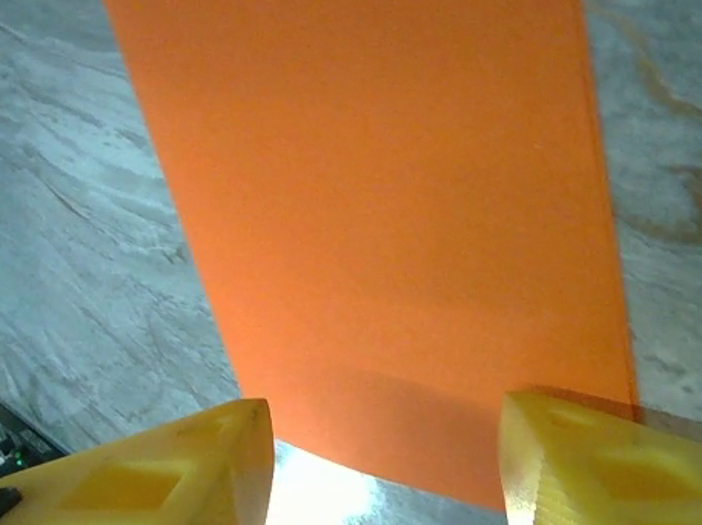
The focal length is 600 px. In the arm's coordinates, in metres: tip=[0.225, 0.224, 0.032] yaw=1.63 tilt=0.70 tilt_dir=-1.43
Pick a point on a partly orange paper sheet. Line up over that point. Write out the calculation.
Partly orange paper sheet: at (344, 8)
Spot straight below the gripper: (455, 356)
Error right in the image ≈ -0.021 m
Error up in the image ≈ 0.057 m
Image right, in the arm's axes = (cos(yaw), sin(yaw)) = (cos(1.63), sin(1.63)) = (-0.059, 0.998)
Image up, in the arm's axes = (-sin(yaw), cos(yaw)) = (-0.998, -0.059)
Move = error right × image right + error up × image up = -0.021 × (-0.059, 0.998) + 0.057 × (-0.998, -0.059) = (-0.056, -0.024) m
Goal = tip + move = (0.225, 0.224) + (-0.056, -0.024) = (0.169, 0.200) m
Distance to move = √((-0.056)² + (-0.024)²) = 0.061 m
Lined up before moving (within 0.02 m)? 0.061 ≥ 0.02, so no
